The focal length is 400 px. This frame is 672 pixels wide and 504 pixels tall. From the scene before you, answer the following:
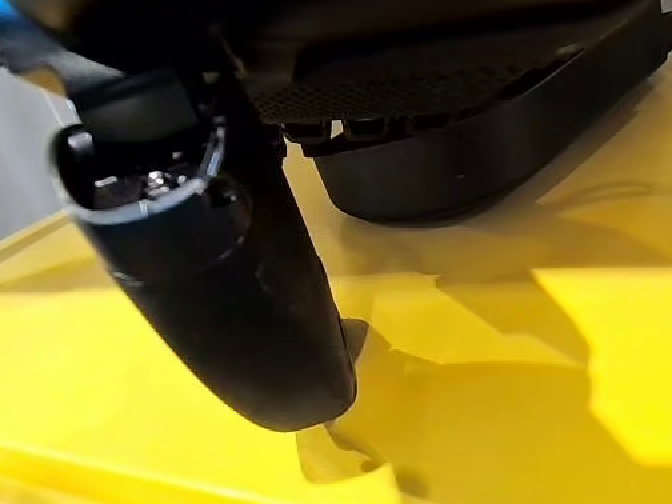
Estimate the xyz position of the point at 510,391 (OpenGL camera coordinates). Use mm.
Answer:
(45, -36, -105)

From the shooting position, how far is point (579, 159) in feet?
0.684

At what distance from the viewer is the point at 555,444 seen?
92mm

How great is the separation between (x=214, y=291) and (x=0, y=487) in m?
0.116

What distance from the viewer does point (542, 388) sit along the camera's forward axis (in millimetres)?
104

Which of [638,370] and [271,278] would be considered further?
[638,370]

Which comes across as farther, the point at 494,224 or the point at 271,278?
the point at 494,224

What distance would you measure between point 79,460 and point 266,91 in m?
0.121

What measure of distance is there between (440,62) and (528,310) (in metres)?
0.095

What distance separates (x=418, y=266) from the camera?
155mm

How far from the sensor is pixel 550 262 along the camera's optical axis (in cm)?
14.1

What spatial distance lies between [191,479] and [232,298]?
69 mm

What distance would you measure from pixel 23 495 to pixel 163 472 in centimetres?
4.4

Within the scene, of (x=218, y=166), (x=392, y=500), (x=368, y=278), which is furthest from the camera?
(x=368, y=278)

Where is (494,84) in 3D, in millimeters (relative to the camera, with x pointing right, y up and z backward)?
(23, 24, -60)

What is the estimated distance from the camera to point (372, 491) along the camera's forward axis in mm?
92

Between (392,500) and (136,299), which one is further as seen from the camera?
(392,500)

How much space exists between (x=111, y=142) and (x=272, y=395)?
5.0 centimetres

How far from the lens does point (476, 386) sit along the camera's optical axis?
108 millimetres

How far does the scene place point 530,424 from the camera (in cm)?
9.7

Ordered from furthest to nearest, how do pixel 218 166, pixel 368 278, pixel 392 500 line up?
pixel 368 278
pixel 392 500
pixel 218 166

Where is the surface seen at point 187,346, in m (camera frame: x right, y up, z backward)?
(-0.025, -0.016, -0.067)

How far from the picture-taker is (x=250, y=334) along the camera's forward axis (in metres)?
0.067
